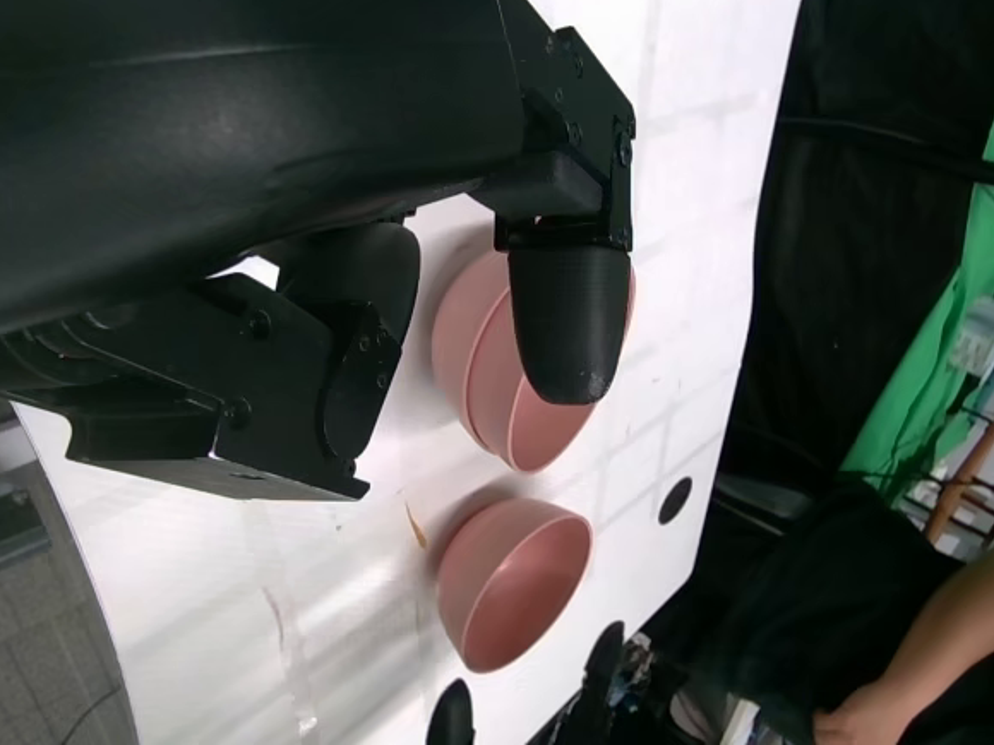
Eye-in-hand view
Question: Hey, how wide's the single pink bowl? Reply in plain English.
Answer: Width-wise, the single pink bowl comes in at 10.3 centimeters.

